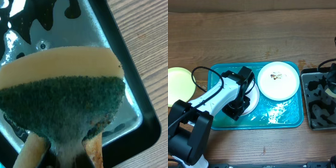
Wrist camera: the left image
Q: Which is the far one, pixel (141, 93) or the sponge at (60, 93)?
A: Pixel (141, 93)
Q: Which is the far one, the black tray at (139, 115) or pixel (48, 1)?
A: The black tray at (139, 115)
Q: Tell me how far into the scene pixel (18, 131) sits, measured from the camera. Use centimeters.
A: 25.5 centimeters
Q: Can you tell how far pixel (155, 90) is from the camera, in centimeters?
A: 28.1 centimeters
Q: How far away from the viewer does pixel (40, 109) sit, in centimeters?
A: 7.8 centimeters
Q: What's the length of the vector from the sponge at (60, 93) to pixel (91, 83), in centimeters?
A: 1.3 centimeters
